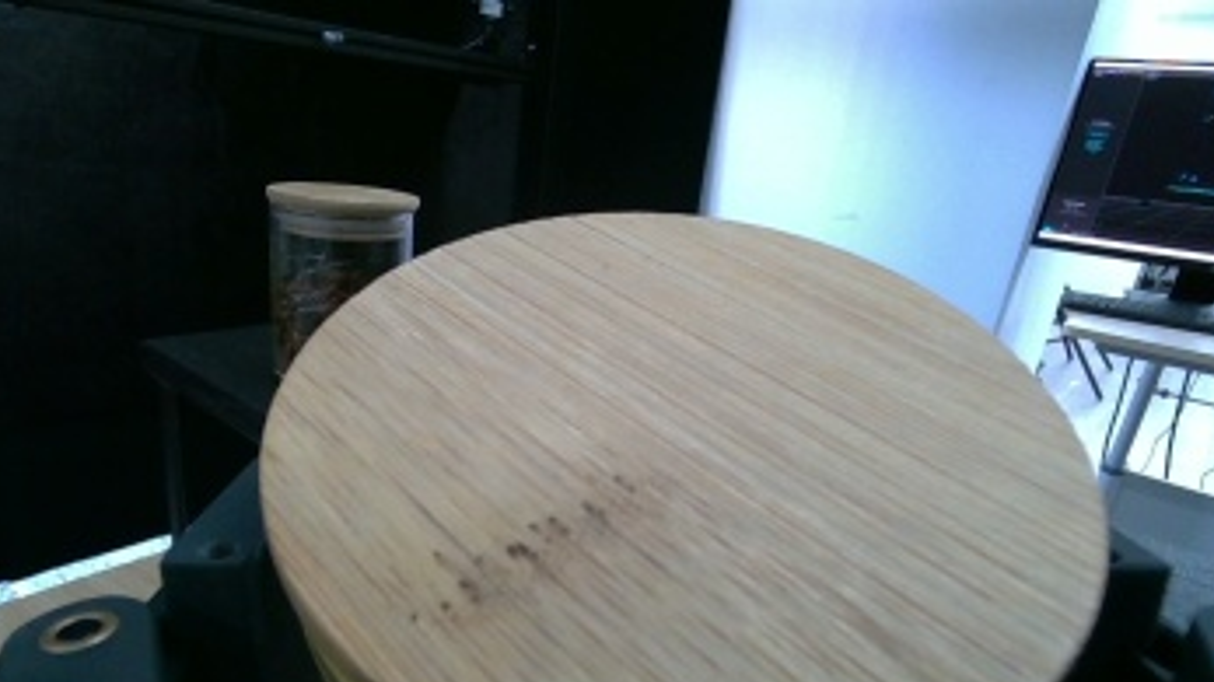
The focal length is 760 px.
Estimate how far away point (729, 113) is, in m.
1.710
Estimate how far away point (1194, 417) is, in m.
1.659
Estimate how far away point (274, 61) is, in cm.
123.1
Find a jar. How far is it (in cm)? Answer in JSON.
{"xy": [337, 222], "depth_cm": 32.7}
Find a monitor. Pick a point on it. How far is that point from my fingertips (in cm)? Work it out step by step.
Where the fingertips would meet: at (610, 463), depth ≈ 11.2 cm
Monitor: at (1173, 173), depth ≈ 141.0 cm
Ahead = object depth - fingertip depth = 141.0 - 11.2 = 129.8 cm
Right of the fingertips ≈ 115.6 cm
Down from the fingertips ≈ -46.5 cm
Total distance = √(ahead² + right² + down²) = √(129.8² + 115.6² + (-46.5)²) = 179.9 cm
